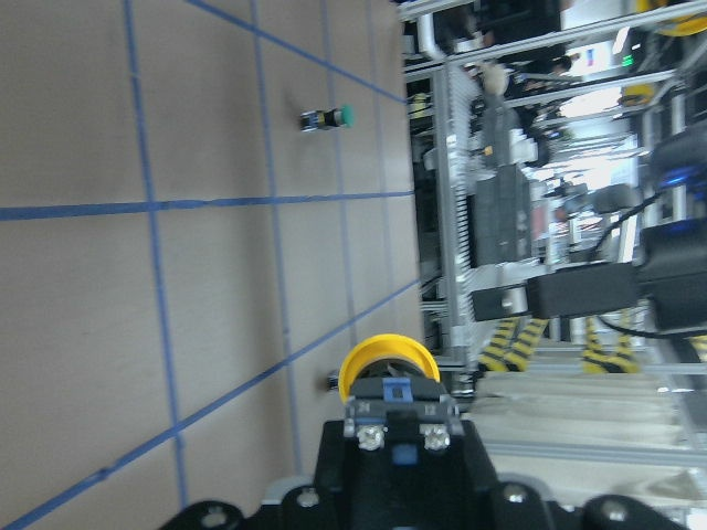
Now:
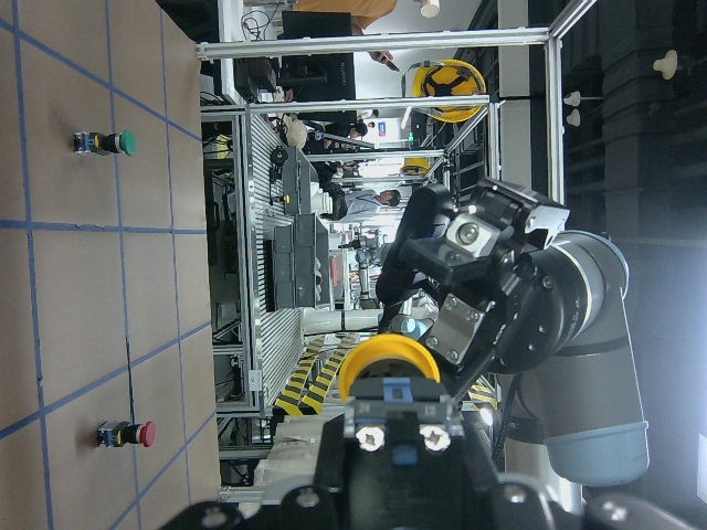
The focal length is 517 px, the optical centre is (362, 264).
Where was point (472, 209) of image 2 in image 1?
out of view
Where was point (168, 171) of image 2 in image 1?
[377, 138]
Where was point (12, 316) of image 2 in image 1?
[264, 279]
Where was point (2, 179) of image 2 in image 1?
[251, 163]
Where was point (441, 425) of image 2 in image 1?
moved
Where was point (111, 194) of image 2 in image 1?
[331, 166]
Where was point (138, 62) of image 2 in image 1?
[349, 36]
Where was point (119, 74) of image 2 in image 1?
[334, 51]
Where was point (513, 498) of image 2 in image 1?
on the gripper
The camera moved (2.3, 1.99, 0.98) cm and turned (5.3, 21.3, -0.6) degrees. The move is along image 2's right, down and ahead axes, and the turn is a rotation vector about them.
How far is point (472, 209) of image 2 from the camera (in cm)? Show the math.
Match in image 1: out of view, so can't triangulate
Estimated depth ≈ 27.7 cm
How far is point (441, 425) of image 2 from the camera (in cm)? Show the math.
Match in image 1: it moved, so can't triangulate
Estimated depth ≈ 13.3 cm
